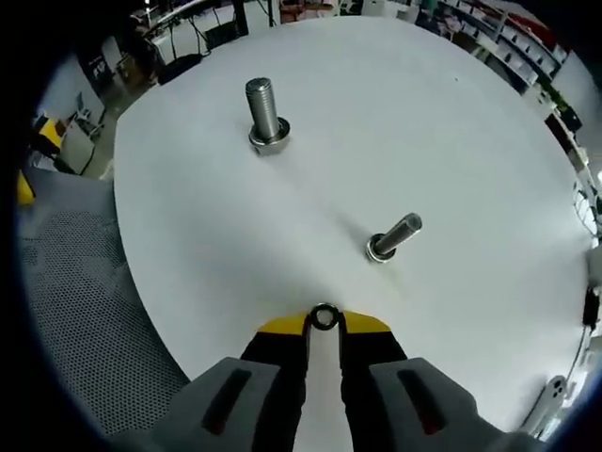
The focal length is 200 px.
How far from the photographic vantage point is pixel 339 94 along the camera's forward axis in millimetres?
204

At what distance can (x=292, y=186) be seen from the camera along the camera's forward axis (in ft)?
0.522

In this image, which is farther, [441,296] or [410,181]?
[410,181]

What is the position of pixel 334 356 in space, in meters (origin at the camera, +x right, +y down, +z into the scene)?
(0.013, 0.091, 0.117)

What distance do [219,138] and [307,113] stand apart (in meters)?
0.098

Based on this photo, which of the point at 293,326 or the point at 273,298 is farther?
the point at 273,298

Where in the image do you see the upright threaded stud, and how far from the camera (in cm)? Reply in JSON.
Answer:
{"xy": [265, 116], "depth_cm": 13.3}

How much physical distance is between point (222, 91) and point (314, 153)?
18.9cm

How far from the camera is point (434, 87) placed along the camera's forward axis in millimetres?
230

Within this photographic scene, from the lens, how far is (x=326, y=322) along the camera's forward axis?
0.124m

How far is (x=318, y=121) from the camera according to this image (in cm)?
18.6

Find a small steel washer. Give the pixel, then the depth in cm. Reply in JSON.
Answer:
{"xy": [325, 317], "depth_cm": 12.5}

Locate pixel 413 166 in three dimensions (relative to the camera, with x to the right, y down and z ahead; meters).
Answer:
(0.094, -0.057, 0.168)

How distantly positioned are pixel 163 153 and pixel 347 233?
23.1cm

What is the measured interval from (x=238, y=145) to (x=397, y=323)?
0.687 ft

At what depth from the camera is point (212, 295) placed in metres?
0.130

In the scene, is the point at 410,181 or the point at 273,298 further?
the point at 410,181

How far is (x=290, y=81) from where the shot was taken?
0.709 feet

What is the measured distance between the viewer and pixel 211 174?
0.164 m

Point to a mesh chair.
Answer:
(75, 311)
